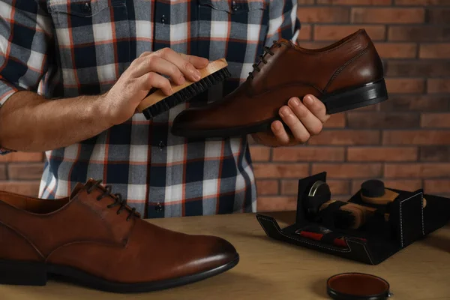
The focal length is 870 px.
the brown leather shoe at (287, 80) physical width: 4.8 inches
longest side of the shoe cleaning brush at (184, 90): 5.1 inches
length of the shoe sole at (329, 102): 11.6 inches
